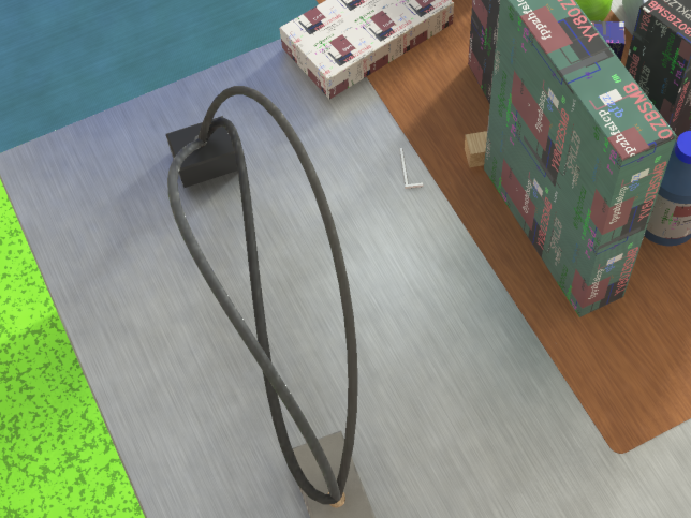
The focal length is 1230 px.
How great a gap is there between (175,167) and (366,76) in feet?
1.060

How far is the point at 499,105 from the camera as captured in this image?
119.7 cm

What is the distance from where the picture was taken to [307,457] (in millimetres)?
1145

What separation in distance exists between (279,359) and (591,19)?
1.713 ft

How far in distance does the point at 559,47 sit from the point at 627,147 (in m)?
0.114

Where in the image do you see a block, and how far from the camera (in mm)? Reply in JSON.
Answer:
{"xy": [475, 148], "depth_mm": 1306}

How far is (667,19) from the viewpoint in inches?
45.68

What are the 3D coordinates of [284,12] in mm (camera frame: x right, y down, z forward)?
(-94, -381, 1894)

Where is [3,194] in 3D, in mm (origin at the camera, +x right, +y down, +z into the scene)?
(-675, -127, 2435)

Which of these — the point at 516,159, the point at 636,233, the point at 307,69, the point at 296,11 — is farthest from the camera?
the point at 296,11

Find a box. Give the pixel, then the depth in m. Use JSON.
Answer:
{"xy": [572, 145], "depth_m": 1.067}

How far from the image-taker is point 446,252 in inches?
50.23

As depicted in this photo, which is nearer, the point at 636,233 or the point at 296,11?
the point at 636,233

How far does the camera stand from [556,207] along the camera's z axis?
1165mm

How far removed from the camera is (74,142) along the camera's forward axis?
1.365m

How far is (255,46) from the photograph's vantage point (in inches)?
75.93

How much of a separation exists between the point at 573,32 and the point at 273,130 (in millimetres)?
421

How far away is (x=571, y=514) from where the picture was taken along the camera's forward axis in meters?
1.134

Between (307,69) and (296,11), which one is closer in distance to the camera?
(307,69)
